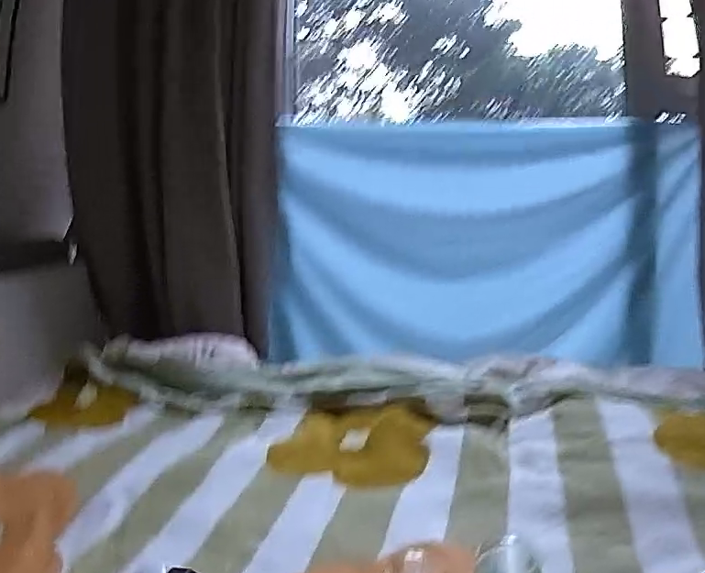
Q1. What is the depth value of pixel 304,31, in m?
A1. Estimated at 1.386 metres.

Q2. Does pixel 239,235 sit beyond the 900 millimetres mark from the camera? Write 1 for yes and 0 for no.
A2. 1

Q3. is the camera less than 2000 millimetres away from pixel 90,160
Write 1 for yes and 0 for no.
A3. 1

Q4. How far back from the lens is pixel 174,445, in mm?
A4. It's 815 millimetres away.

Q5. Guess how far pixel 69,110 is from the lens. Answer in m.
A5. Maybe 1.348 metres.

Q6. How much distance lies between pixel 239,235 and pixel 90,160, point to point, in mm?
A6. Straight line: 487 millimetres.

